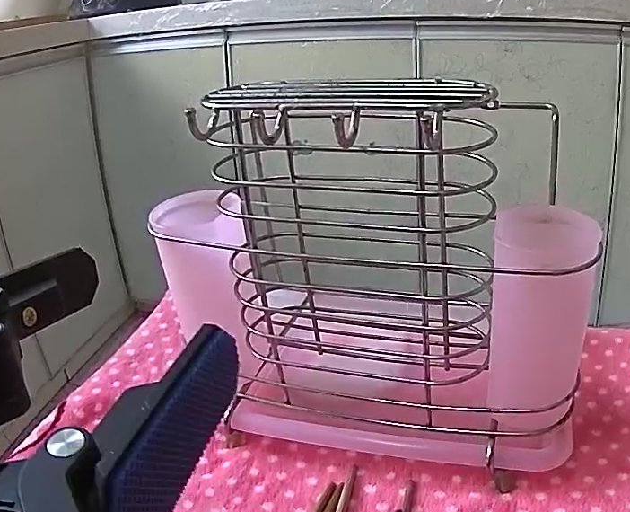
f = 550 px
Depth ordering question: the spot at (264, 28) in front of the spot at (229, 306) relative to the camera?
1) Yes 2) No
2
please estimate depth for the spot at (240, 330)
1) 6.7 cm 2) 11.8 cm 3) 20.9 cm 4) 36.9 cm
4
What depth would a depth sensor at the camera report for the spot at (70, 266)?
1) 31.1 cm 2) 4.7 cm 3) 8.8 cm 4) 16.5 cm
4
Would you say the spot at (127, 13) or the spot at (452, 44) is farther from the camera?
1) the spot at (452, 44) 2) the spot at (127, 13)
2
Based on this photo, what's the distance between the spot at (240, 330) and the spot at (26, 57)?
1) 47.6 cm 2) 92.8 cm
2
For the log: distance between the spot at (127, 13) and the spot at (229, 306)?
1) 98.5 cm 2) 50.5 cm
1
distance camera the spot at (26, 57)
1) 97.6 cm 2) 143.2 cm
1
